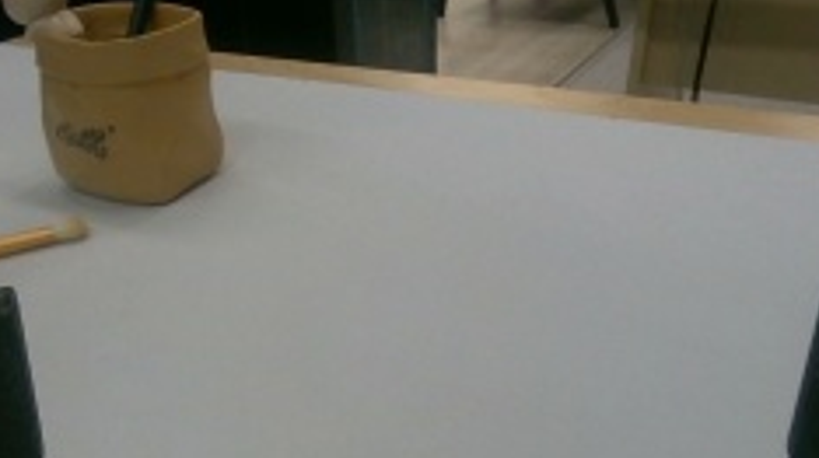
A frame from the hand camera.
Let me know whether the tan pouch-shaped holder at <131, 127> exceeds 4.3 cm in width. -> yes
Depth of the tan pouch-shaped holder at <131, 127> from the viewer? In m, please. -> 0.337 m
